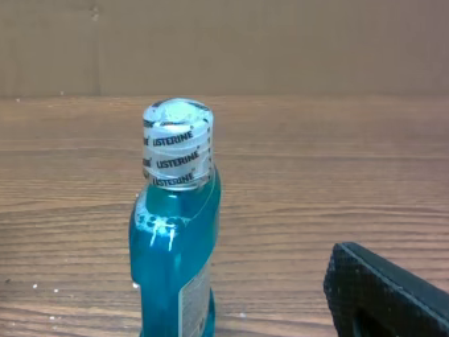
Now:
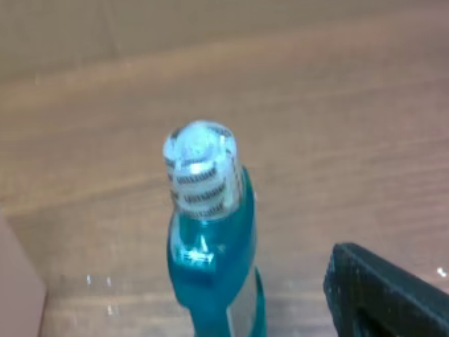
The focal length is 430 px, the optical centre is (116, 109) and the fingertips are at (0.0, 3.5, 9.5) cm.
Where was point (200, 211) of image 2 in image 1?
[170, 179]
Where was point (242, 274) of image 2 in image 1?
[200, 260]
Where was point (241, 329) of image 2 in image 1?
[190, 327]
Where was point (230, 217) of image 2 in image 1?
[197, 192]
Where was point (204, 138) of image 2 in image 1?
[184, 108]
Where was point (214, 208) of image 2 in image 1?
[184, 177]
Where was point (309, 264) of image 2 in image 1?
[263, 298]
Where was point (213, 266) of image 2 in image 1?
[174, 236]
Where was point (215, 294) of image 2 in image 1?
[171, 273]
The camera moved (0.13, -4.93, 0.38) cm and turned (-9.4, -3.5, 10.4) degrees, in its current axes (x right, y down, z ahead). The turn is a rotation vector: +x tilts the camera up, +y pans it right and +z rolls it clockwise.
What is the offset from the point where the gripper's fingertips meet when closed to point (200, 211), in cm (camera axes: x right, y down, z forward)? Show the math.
Same point in image 1: (170, 179)
Lens distortion: small
Corrected for the turn = (170, 179) rotated by (9.4, 3.5, -10.4) degrees = (201, 95)
Disparity in y = 95 − 211 = -116 px
Pixels from centre = 95 − 109 = -14 px
Depth = (focal length × move down − pixels from centre × move ahead) / disparity = (430 × (-4.93) − (-14) × 0.38) / (-116) = (-2119.9 − (-5.32)) / (-116) = -2114.58 / (-116) = 18.2 cm
Right of the camera = (x − centre x) × depth / focal length = (200 − 116) × 18.2 / 430 = 3.6 cm
Down from the camera = (y − centre y) × depth / focal length = (211 − 109) × 18.2 / 430 = 4.3 cm
Offset = (right, down, depth) − fingertips = (3.6, 4.3, 18.2) − (0.0, 3.5, 9.5) = (3.6, 0.8, 8.7) cm
If I closed now, would that point be between the fingertips? no
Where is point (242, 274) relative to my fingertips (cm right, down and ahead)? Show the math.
Same point in image 1: (200, 260)
Lens distortion: small
Corrected for the turn = (200, 260) rotated by (9.4, 3.5, -10.4) degrees = (243, 167)
Disparity in y = 167 − 274 = -107 px
Pixels from centre = 167 − 109 = 58 px
Depth = (focal length × move down − pixels from centre × move ahead) / disparity = (430 × (-4.93) − 58 × 0.38) / (-107) = (-2119.9 − 22.04) / (-107) = -2141.94 / (-107) = 20.0 cm
Right of the camera = (x − centre x) × depth / focal length = (242 − 116) × 20.0 / 430 = 5.9 cm
Down from the camera = (y − centre y) × depth / focal length = (274 − 109) × 20.0 / 430 = 7.7 cm
Offset = (right, down, depth) − fingertips = (5.9, 7.7, 20.0) − (0.0, 3.5, 9.5) = (5.9, 4.2, 10.5) cm
If I closed now, would that point be between the fingertips? no
